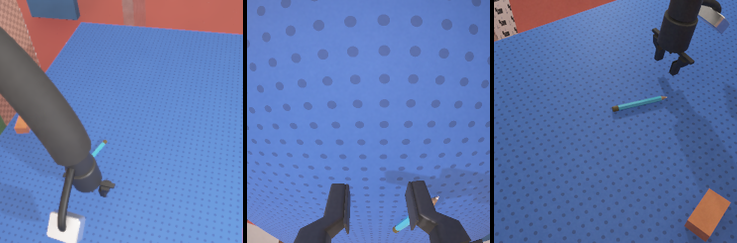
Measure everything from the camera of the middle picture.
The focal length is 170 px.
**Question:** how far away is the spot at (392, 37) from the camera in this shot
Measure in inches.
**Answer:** 2.5 in

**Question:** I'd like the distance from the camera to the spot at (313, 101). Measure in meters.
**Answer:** 0.084 m

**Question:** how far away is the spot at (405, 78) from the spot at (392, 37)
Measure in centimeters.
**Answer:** 2.0 cm

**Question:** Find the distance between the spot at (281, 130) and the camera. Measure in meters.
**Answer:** 0.098 m

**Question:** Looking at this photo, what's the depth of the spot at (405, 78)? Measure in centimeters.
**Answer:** 7.5 cm

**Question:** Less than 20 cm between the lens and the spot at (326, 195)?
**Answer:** yes

